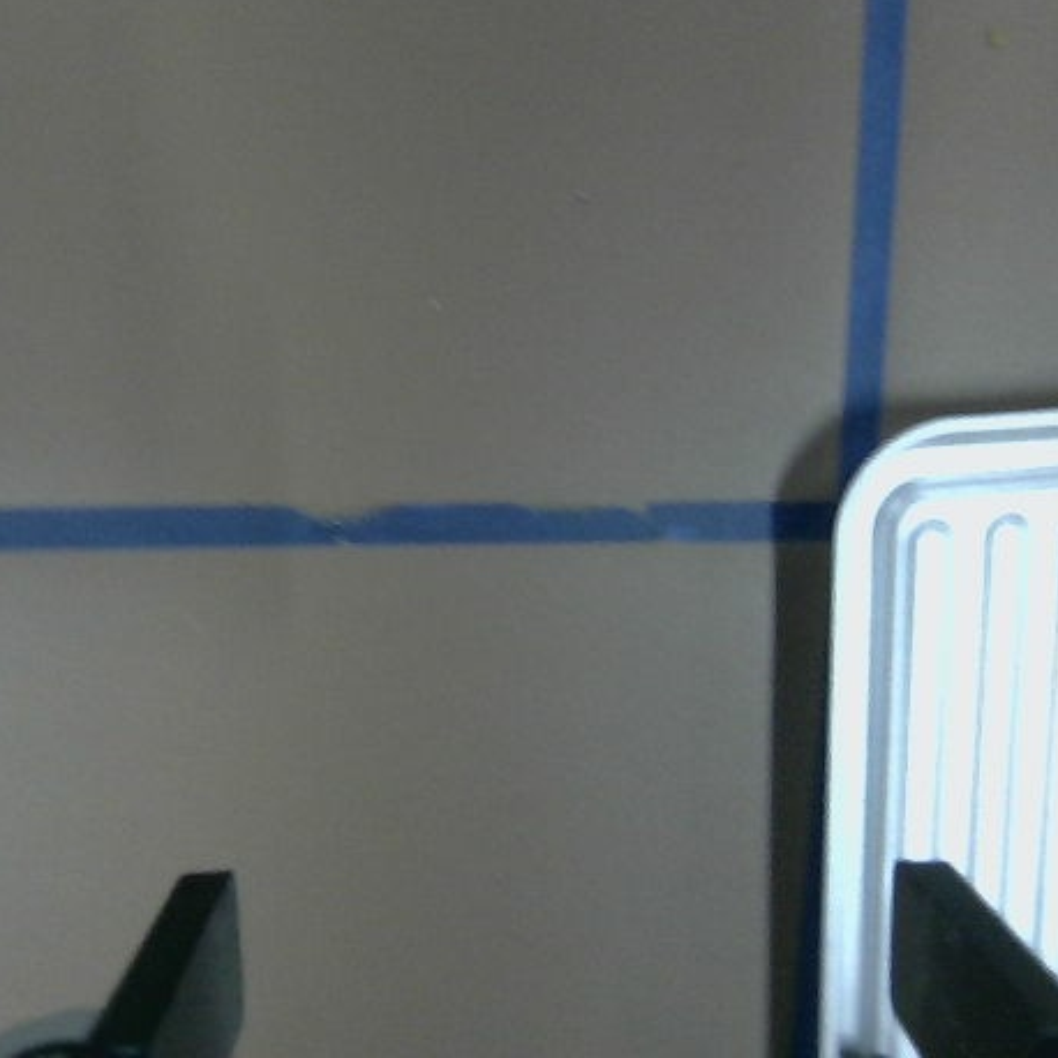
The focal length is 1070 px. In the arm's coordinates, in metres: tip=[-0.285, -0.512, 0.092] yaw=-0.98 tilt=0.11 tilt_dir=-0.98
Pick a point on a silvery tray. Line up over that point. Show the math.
Silvery tray: at (1029, 714)
Going straight down, the gripper lands at: (482, 693)
Gap right in the picture ≈ 0.143 m
Gap up in the picture ≈ -0.014 m
Picture right, in the arm's axes = (cos(yaw), sin(yaw)) = (cos(-0.98), sin(-0.98)) = (0.557, -0.830)
Picture up, in the arm's axes = (-sin(yaw), cos(yaw)) = (0.830, 0.557)
Move = gap right × picture right + gap up × picture up = 0.143 × (0.557, -0.830) + (-0.014) × (0.830, 0.557) = (0.068, -0.126) m
Goal = tip + move = (-0.285, -0.512) + (0.068, -0.126) = (-0.217, -0.638) m
Distance to move = √(0.068² + (-0.126)²) = 0.143 m
Lined up before the move (within 0.02 m)? 0.143 ≥ 0.02, so no
